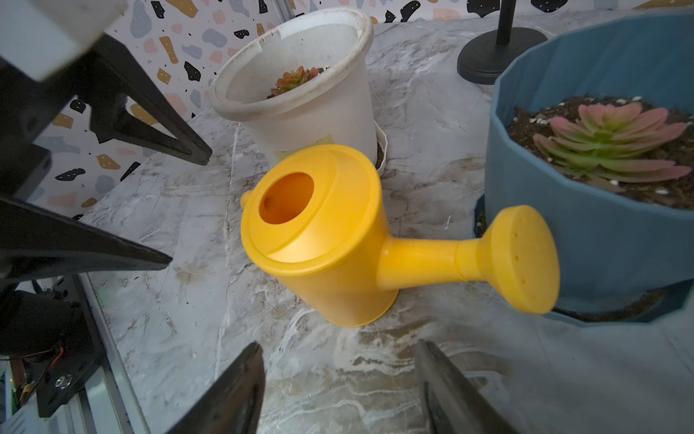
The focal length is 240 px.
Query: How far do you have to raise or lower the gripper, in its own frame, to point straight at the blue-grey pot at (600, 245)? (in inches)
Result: Up: 1 in
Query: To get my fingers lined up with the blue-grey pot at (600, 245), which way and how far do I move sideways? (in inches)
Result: Right: 5 in
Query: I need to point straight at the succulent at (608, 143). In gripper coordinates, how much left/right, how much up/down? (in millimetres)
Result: Right: 151 mm; up: 60 mm
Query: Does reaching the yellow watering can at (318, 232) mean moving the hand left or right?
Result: Left
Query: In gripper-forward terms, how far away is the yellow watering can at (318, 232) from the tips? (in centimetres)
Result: 5 cm
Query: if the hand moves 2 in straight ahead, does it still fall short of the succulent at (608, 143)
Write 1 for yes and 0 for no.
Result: 1
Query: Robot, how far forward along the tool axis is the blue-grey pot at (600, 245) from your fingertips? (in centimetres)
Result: 3 cm
